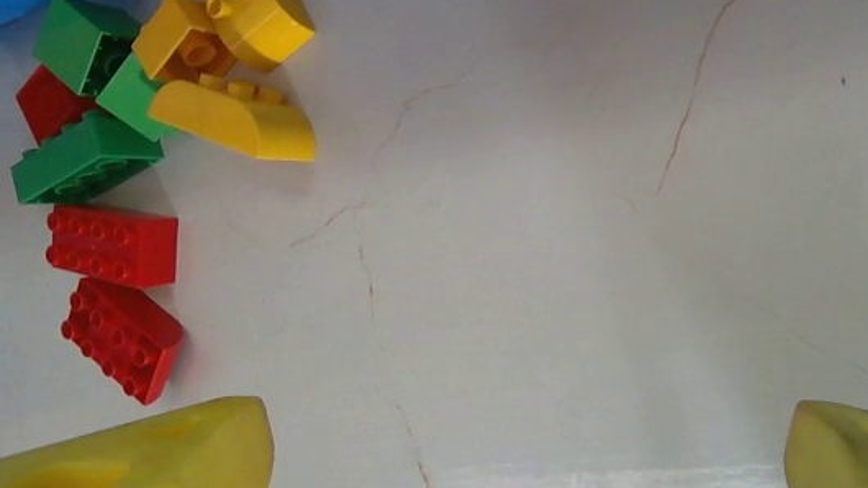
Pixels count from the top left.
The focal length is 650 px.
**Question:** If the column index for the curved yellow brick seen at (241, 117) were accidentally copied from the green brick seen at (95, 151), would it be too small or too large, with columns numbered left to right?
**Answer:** Too small

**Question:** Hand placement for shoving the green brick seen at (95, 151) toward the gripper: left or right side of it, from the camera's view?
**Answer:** Left

